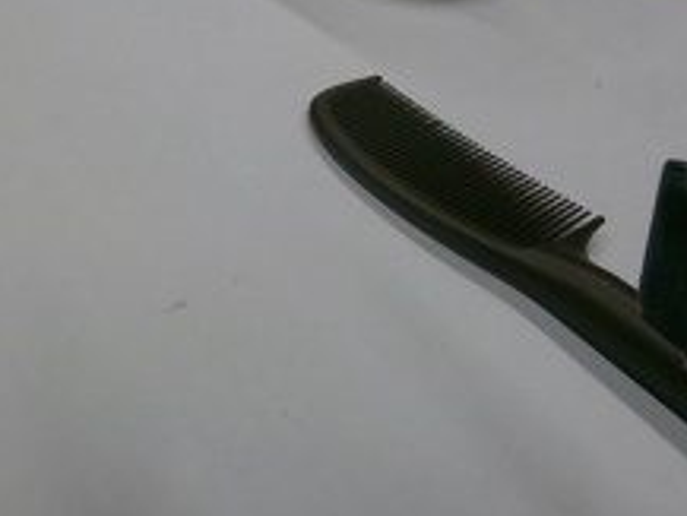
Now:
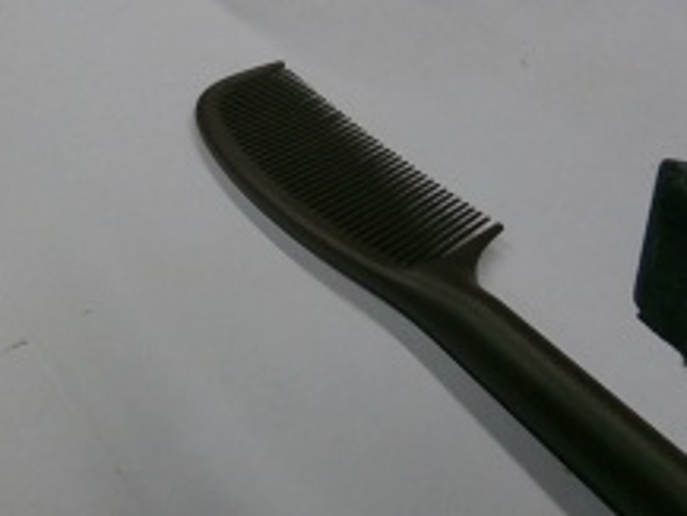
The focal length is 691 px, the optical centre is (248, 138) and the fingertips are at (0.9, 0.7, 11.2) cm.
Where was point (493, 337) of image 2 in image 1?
[615, 307]
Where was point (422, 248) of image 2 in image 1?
[535, 233]
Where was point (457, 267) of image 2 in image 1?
[570, 248]
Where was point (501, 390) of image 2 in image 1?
[624, 355]
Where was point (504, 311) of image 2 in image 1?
[623, 285]
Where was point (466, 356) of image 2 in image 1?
[589, 324]
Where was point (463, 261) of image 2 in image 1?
[574, 244]
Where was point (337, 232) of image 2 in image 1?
[457, 217]
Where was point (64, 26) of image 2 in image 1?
[175, 40]
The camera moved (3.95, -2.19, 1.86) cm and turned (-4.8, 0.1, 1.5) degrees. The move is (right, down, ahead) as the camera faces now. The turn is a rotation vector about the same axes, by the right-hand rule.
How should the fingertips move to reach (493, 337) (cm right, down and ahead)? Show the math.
Same point in image 1: (615, 307)
Lens distortion: small
With the camera's turn undone = (615, 307) rotated by (4.8, -0.1, -1.5) degrees = (611, 237)
Disparity in x = 611 − 493 = 118 px
Pixels from centre = 611 − 248 = 363 px
Depth = (focal length × move right − pixels from centre × move ahead) / disparity = (691 × 3.95 − 363 × 1.86) / 118 = (2729.45 − 675.18) / 118 = 2054.27 / 118 = 17.4 cm
Right of the camera = (x − centre x) × depth / focal length = (493 − 248) × 17.4 / 691 = 6.2 cm
Down from the camera = (y − centre y) × depth / focal length = (337 − 138) × 17.4 / 691 = 5.0 cm
From the fingertips = (right, down, depth) − fingertips = (6.2, 5.0, 17.4) − (0.9, 0.7, 11.2) = (5.3, 4.3, 6.2) cm
Between the fingers? no
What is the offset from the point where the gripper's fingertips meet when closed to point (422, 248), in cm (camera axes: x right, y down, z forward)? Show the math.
Same point in image 1: (535, 233)
Lens distortion: small
With the camera's turn undone = (535, 233) rotated by (4.8, -0.1, -1.5) degrees = (533, 167)
Disparity in x = 533 − 422 = 111 px
Pixels from centre = 533 − 248 = 285 px
Depth = (focal length × move right − pixels from centre × move ahead) / disparity = (691 × 3.95 − 285 × 1.86) / 111 = (2729.45 − 530.1) / 111 = 2199.35 / 111 = 19.8 cm
Right of the camera = (x − centre x) × depth / focal length = (422 − 248) × 19.8 / 691 = 5.0 cm
Down from the camera = (y − centre y) × depth / focal length = (248 − 138) × 19.8 / 691 = 3.2 cm
From the fingertips = (right, down, depth) − fingertips = (5.0, 3.2, 19.8) − (0.9, 0.7, 11.2) = (4.1, 2.5, 8.6) cm
Between the fingers? no
